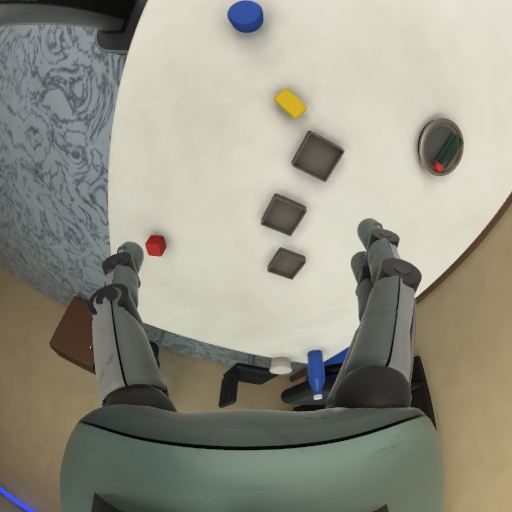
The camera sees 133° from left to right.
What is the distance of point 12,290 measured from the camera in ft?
6.69

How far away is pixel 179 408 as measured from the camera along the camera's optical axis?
235.2 centimetres

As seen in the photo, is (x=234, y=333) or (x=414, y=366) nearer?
(x=234, y=333)

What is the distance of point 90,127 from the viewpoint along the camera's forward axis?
36.21 inches

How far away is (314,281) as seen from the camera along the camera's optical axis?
23.13 inches

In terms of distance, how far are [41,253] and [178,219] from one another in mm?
2654

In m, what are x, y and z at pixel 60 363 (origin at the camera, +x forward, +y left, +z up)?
(1.934, 2.705, -1.487)

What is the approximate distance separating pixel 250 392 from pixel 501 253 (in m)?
3.50

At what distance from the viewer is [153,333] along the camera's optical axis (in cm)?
256.9

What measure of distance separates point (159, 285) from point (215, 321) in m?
0.24

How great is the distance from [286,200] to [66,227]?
6.707ft

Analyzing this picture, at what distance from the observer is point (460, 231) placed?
0.43 m

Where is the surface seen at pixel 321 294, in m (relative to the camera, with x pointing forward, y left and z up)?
(0.624, -0.193, -0.113)

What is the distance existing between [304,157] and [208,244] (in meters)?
0.30

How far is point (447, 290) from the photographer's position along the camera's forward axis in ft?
4.64

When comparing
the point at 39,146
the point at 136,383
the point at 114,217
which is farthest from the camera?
the point at 39,146

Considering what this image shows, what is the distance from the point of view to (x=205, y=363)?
9.790 feet

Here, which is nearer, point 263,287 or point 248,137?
point 248,137

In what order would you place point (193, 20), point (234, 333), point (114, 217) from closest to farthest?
1. point (193, 20)
2. point (114, 217)
3. point (234, 333)

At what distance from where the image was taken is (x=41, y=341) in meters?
1.94

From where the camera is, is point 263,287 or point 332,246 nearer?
point 332,246

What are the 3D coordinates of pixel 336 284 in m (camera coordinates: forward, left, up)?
(0.592, -0.227, -0.080)

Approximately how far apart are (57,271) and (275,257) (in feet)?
9.26
